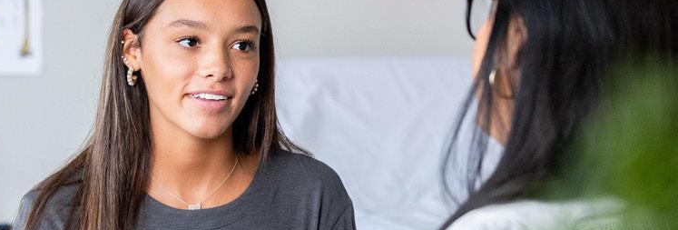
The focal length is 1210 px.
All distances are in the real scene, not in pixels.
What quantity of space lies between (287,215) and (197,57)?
228mm

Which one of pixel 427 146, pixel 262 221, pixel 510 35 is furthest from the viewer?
pixel 427 146

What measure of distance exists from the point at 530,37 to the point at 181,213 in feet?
2.38

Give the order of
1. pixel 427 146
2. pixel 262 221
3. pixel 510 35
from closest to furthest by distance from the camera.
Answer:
pixel 510 35 → pixel 262 221 → pixel 427 146

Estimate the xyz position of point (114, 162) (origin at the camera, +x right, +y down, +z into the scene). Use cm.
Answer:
(-28, 6, 152)

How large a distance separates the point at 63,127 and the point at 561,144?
8.38 feet

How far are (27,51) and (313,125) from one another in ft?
2.70

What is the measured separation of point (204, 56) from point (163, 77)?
2.2 inches

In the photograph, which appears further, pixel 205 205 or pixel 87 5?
pixel 87 5

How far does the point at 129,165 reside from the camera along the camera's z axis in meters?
1.53

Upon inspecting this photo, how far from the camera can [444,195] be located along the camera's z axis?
117 centimetres

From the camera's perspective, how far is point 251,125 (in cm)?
161

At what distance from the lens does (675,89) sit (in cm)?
26

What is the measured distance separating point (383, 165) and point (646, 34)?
6.55ft

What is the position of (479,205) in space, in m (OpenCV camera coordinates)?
(0.09, 0.06, 0.80)

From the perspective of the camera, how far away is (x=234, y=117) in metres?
1.54

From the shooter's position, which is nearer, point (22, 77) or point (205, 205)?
point (205, 205)

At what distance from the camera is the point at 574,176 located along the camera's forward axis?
0.92ft

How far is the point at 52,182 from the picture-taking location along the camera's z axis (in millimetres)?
1514

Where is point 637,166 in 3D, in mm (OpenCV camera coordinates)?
(56, 10, 225)

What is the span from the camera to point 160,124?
5.15ft

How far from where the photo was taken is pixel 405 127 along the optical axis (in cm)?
297
